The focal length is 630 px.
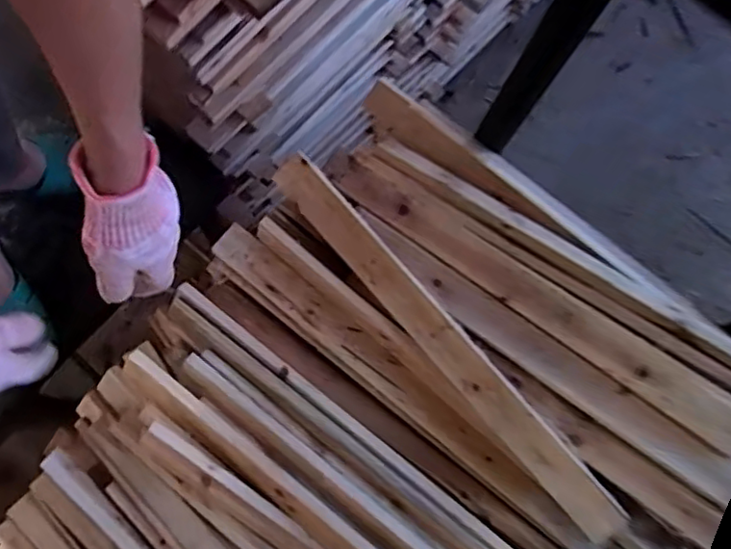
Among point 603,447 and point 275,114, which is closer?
point 603,447

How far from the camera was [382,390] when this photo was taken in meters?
0.70

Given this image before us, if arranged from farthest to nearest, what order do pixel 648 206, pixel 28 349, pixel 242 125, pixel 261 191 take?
pixel 648 206
pixel 261 191
pixel 242 125
pixel 28 349

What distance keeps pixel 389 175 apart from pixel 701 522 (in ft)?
1.51

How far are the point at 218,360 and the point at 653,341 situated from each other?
0.46m

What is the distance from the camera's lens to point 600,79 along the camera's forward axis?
5.701 ft

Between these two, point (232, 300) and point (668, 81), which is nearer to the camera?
point (232, 300)

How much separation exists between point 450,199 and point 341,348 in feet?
0.67

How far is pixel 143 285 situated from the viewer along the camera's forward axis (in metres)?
0.53

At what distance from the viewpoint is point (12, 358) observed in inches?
19.80

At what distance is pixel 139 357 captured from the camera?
26.57 inches

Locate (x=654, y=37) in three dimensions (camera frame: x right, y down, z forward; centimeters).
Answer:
(76.2, -62.8, 172.0)

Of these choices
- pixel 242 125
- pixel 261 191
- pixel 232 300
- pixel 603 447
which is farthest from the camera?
pixel 261 191

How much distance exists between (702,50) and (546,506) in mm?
1442

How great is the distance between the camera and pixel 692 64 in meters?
1.67

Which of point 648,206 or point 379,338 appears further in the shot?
point 648,206

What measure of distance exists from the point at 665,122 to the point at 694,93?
0.10 metres

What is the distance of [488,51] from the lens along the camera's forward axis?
166.5 cm

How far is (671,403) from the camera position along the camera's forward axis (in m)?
0.63

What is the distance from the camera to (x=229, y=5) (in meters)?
0.61

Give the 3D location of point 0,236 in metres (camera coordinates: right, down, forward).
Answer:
(-0.513, -0.053, 0.850)

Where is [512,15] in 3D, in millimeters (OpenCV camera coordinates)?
(360, -638, 1581)

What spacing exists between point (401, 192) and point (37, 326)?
38.5 centimetres
